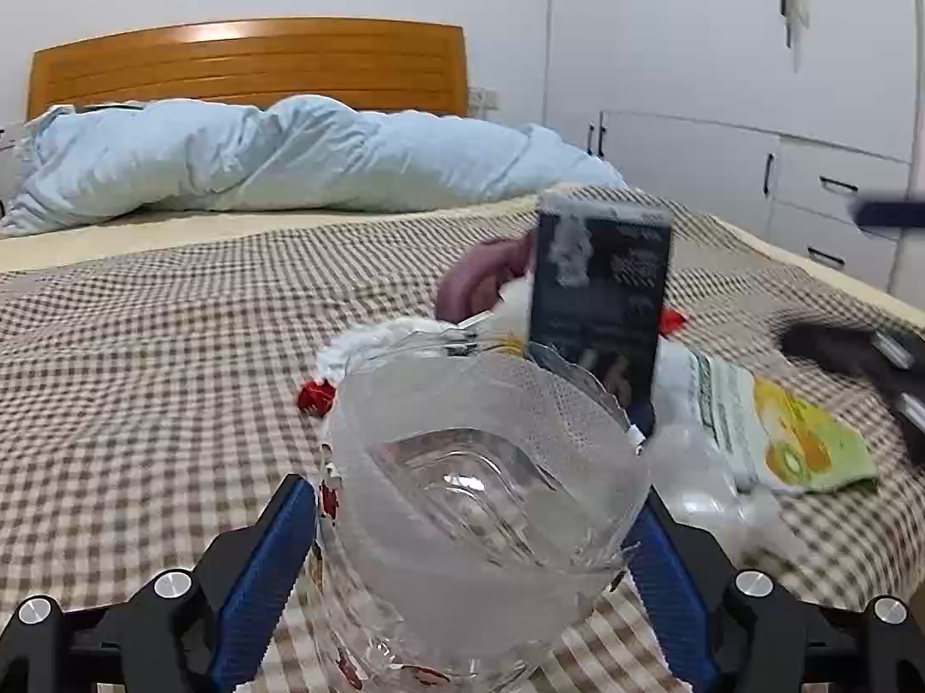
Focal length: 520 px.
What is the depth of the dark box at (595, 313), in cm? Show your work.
True span ≈ 5.8 cm
Edges: (530, 306), (660, 320)
Span in pixels = √((660 - 530)² + (320 - 306)²) = 131 px
Distance from the camera = focal length · true span / span in pixels = 520 · 5.8 / 131 = 23.0 cm
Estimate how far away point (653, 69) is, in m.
1.595
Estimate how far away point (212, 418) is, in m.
0.282
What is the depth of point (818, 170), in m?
1.121
